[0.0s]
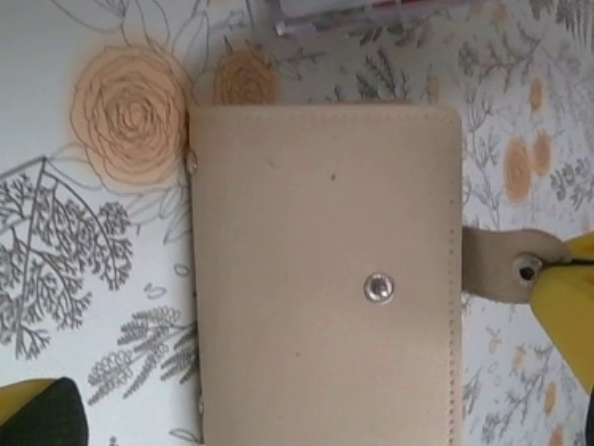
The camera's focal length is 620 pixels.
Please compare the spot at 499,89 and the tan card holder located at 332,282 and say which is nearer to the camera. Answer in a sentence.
Of the tan card holder located at 332,282 and the spot at 499,89, the one nearer the lens is the tan card holder located at 332,282.

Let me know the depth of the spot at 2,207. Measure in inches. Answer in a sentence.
Looking through the camera, the spot at 2,207 is about 5.8 in away.

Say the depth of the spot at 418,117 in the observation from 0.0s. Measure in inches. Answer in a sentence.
From the lens, the spot at 418,117 in the observation from 0.0s is about 6.8 in away.

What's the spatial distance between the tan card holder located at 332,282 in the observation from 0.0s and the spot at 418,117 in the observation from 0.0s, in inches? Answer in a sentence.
The tan card holder located at 332,282 in the observation from 0.0s and the spot at 418,117 in the observation from 0.0s sit about 2.1 in from each other.

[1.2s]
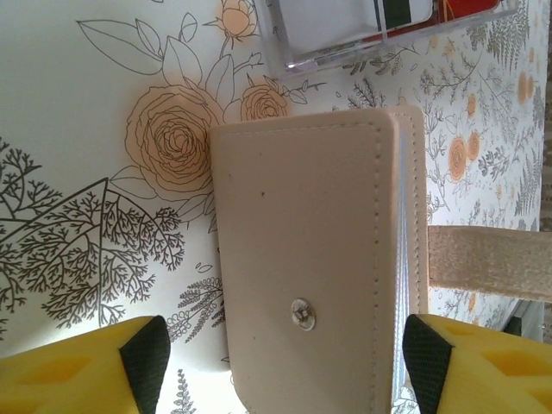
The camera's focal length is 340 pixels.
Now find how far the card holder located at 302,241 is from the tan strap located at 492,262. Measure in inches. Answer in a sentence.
The distance separating the tan strap located at 492,262 and the card holder located at 302,241 is roughly 2.3 in.

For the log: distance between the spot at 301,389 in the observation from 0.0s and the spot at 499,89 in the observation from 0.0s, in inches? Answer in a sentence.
A string stretched from the spot at 301,389 in the observation from 0.0s to the spot at 499,89 in the observation from 0.0s would measure 9.1 in.

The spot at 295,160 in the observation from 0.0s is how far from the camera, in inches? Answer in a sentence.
The spot at 295,160 in the observation from 0.0s has a depth from the camera of 6.8 in.

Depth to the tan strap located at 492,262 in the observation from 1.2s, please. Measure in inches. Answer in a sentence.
The tan strap located at 492,262 in the observation from 1.2s is at a depth of 4.0 in.

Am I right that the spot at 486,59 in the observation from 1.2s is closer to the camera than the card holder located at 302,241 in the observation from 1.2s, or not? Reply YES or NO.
NO

